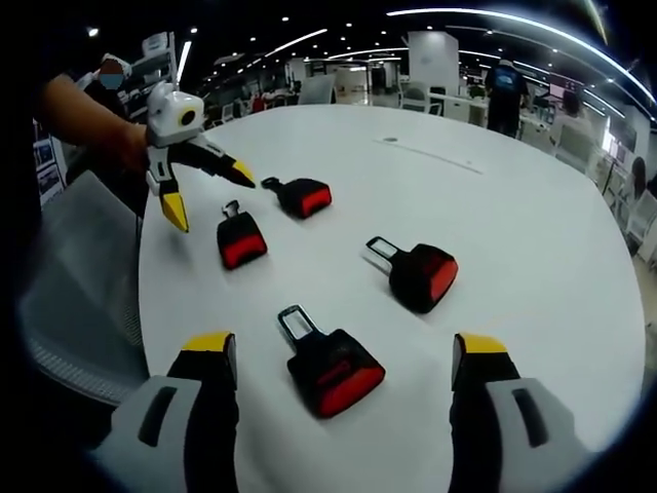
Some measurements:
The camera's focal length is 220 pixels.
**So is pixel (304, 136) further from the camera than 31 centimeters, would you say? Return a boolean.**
true

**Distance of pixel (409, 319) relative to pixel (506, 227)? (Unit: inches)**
I get 8.2 inches.

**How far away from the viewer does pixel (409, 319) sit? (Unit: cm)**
That's 15.9 centimeters.

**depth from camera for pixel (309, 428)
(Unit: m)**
Approximately 0.101 meters.

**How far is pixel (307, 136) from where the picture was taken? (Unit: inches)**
About 24.3 inches.

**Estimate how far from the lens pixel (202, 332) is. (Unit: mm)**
159 millimeters from the camera.

